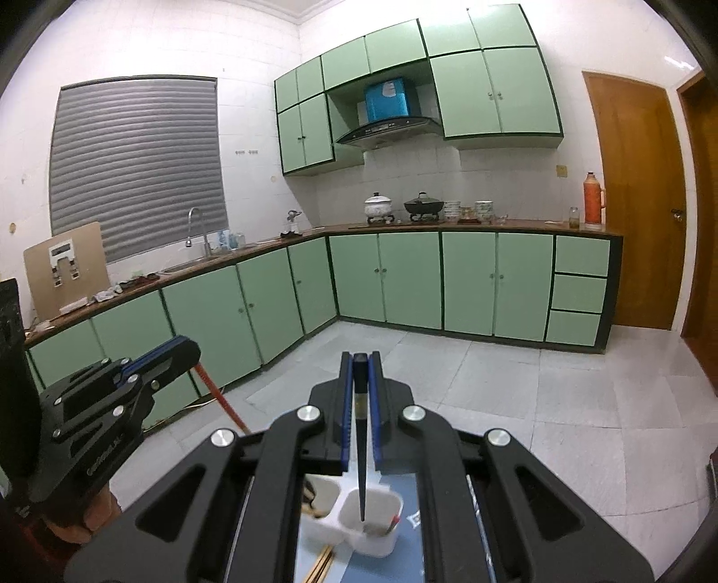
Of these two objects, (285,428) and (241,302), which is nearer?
(285,428)

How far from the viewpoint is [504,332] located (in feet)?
5.32

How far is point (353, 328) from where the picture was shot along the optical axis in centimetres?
222.0

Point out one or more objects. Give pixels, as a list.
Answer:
- black chopstick (361,471)
- blue printed mat (404,556)

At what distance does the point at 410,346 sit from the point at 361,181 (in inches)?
61.89

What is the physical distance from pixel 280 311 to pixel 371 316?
75.2 cm

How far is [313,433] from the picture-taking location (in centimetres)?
7.3

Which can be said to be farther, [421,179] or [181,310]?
[421,179]

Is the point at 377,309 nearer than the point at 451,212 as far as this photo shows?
No

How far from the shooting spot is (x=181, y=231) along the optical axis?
1.67 m

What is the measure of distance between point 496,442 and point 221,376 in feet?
5.63

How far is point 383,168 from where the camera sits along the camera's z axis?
2.27 metres

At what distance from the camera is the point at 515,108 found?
1172 millimetres

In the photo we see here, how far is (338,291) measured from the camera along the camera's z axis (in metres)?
2.32

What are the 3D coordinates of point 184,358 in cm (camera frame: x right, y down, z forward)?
(-10.4, 3.8, 13.5)

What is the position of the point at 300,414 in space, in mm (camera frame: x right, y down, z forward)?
(-18, 37, 77)

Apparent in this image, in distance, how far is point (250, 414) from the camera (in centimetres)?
131.3

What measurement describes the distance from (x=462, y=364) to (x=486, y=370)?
0.513 ft
